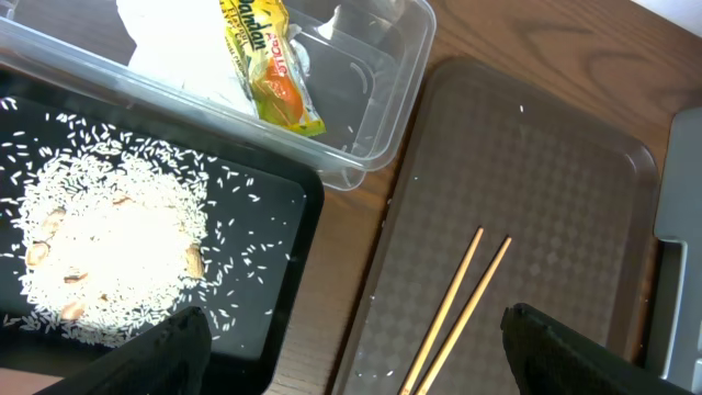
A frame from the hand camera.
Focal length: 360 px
(1) Relative to the gripper, where exactly is the black tray near (37, 352): left/right, above/below, ahead/behind?
Solution: 0.233 m left, 0.145 m down, 0.113 m forward.
